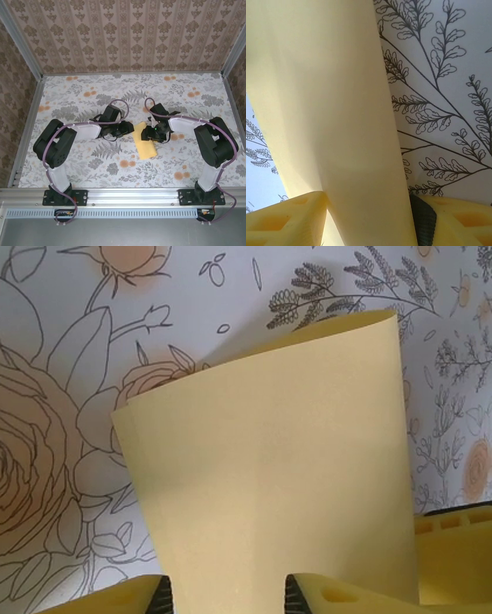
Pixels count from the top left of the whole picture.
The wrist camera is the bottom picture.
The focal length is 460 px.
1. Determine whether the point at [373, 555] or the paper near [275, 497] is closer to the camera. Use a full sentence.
Between the paper near [275, 497] and the point at [373, 555], the nearer to the camera turns out to be the paper near [275, 497].
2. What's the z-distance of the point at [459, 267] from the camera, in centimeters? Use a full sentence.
The estimated depth of the point at [459, 267] from the camera is 21.3 centimeters.
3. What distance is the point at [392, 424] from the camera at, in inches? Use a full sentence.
Measured from the camera, the point at [392, 424] is 5.8 inches away.
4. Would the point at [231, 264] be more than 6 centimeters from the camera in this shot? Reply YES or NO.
YES
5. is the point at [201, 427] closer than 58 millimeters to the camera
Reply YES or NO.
NO
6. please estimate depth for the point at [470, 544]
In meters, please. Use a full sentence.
From where the picture was taken, the point at [470, 544] is about 0.177 meters away.
